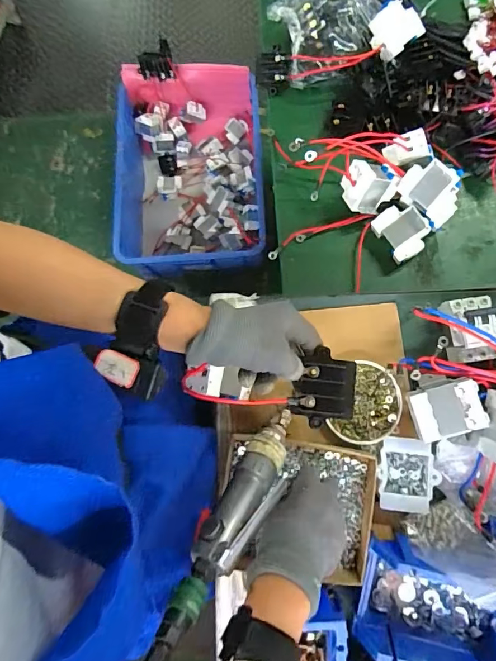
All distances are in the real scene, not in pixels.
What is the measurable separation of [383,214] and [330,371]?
302 millimetres

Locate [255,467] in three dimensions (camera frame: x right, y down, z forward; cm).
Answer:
(1.4, 13.0, 43.8)

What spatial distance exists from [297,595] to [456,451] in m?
0.24

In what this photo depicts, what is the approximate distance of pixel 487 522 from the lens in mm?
478

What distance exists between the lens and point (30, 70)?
4.945ft

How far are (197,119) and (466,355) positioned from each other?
3.902 feet

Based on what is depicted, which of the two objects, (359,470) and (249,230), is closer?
(359,470)

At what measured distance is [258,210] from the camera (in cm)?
127.8

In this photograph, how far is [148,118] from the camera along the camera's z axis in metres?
1.29

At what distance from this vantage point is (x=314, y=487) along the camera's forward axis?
1.472 feet

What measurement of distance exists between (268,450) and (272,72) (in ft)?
1.93

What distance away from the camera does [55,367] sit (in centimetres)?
25.5

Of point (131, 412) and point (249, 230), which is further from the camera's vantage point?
point (249, 230)

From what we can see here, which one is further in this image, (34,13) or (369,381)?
(34,13)

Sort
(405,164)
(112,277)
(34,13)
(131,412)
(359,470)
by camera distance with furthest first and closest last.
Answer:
(34,13)
(405,164)
(359,470)
(131,412)
(112,277)

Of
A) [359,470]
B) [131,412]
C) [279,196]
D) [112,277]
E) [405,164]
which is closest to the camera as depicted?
[112,277]

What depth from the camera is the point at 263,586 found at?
0.39 metres

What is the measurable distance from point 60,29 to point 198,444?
5.703 ft

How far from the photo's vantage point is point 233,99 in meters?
1.29

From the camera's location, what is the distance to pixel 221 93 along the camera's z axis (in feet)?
4.18

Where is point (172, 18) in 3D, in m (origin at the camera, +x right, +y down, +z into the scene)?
(-0.286, -1.239, 1.562)

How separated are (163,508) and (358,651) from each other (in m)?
0.28

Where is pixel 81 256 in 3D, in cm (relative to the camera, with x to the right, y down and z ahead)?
(-13.3, -6.5, 36.4)
